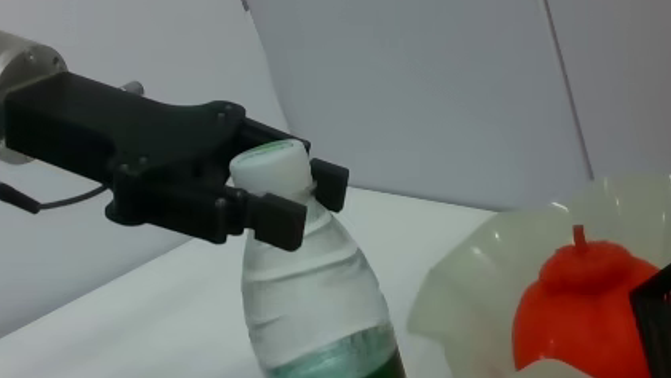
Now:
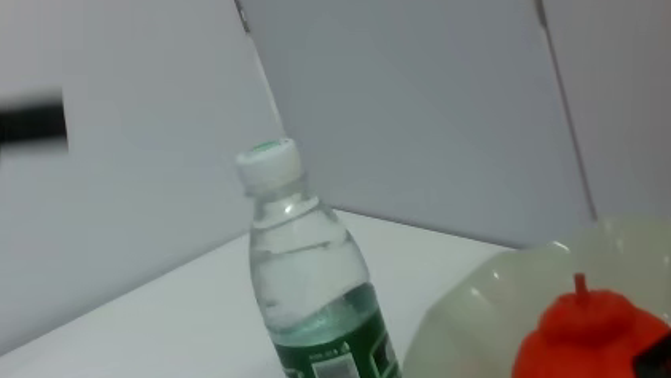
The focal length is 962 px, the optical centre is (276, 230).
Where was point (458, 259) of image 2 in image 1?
[459, 222]
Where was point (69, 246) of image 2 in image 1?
[73, 224]
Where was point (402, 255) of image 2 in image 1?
[403, 225]
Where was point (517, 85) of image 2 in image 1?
[514, 50]
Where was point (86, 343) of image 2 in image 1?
[93, 318]
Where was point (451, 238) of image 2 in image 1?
[451, 207]
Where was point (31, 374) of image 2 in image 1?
[39, 348]
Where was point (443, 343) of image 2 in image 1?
[446, 299]
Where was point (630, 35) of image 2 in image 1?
out of view
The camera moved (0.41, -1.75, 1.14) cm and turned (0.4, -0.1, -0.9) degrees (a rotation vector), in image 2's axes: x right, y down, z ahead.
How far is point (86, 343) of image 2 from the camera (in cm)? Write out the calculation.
Match in image 1: (93, 318)
Lens distortion: small
Without the rotation = (93, 318) rotated by (-0.4, 0.1, 0.9) degrees = (93, 322)
Shift in y = 322 − 343 = -21 px
Pixels from centre = 322 − 230 = 92 px
Depth = (focal length × move down − pixels from centre × move ahead) / shift = (962 × (-1.75) − 92 × 1.14) / (-21) = (-1683.5 − 104.88) / (-21) = -1788.38 / (-21) = 85.2 cm
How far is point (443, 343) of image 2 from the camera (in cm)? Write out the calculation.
Match in image 1: (446, 299)
Lens distortion: small
Without the rotation = (446, 299) rotated by (-0.4, 0.1, 0.9) degrees = (447, 308)
Shift in y = 308 − 343 = -35 px
Pixels from centre = 308 − 230 = 78 px
Depth = (focal length × move down − pixels from centre × move ahead) / shift = (962 × (-1.75) − 78 × 1.14) / (-35) = (-1683.5 − 88.92) / (-35) = -1772.42 / (-35) = 50.6 cm
